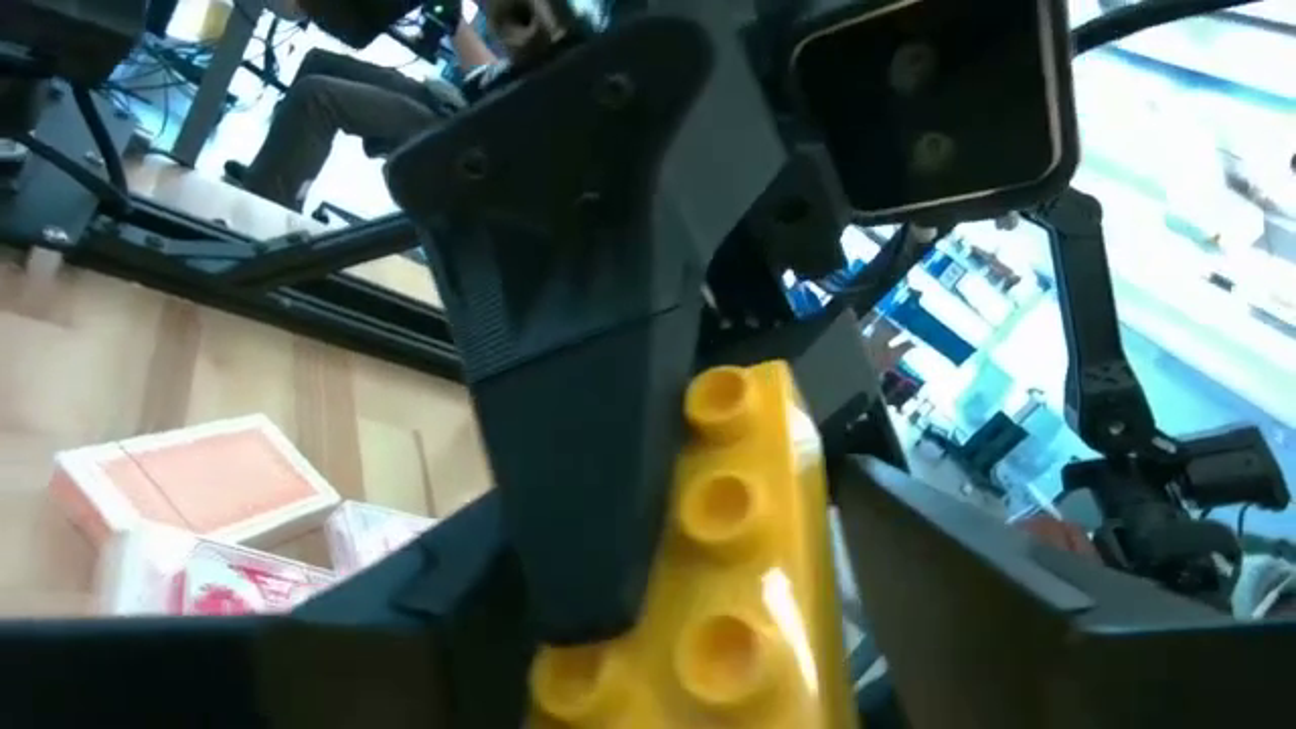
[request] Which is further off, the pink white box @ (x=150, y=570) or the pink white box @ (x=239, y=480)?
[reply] the pink white box @ (x=239, y=480)
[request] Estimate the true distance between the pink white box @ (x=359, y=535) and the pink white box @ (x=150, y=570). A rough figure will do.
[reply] 0.08 metres
